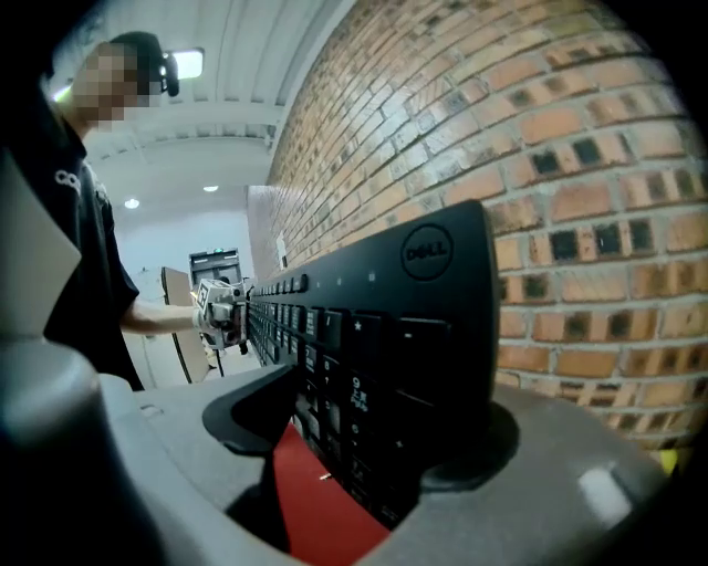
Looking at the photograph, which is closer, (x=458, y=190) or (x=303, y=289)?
(x=303, y=289)

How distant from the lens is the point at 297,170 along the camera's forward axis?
0.87 meters

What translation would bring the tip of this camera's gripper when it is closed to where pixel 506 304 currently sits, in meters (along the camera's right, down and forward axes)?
(0.268, -0.018, 0.126)

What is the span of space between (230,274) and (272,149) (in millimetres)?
4987

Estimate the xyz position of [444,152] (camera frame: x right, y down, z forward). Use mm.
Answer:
(174, -264, 258)

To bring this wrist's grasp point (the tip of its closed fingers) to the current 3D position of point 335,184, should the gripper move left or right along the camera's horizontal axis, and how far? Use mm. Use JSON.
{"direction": "left", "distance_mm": 71}

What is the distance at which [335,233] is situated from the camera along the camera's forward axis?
0.64m

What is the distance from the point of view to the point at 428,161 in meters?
0.29

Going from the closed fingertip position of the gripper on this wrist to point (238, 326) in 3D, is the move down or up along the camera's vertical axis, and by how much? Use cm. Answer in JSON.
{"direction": "down", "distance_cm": 4.2}

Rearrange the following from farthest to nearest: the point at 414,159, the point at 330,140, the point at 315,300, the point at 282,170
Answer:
the point at 282,170 → the point at 330,140 → the point at 414,159 → the point at 315,300

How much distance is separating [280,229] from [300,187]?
615 mm

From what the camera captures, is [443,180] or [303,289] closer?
[303,289]

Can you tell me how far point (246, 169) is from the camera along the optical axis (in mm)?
1417

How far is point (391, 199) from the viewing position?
395mm

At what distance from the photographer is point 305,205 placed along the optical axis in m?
0.83

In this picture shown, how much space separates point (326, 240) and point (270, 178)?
1492 mm

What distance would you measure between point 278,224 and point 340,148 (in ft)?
3.65

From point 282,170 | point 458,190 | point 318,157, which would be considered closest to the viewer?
point 458,190

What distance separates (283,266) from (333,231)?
0.99 m

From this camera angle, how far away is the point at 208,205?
3672mm

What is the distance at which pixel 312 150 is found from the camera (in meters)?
0.68

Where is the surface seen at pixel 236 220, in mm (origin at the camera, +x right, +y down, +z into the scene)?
(-3784, -2019, 4416)

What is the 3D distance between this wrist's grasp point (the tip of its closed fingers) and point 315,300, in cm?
4.7

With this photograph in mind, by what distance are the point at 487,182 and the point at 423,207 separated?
0.455 ft

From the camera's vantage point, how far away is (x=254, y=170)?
147.7 centimetres

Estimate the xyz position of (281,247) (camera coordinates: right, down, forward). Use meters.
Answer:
(-0.677, -0.339, 1.420)

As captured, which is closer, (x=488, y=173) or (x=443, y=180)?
(x=488, y=173)
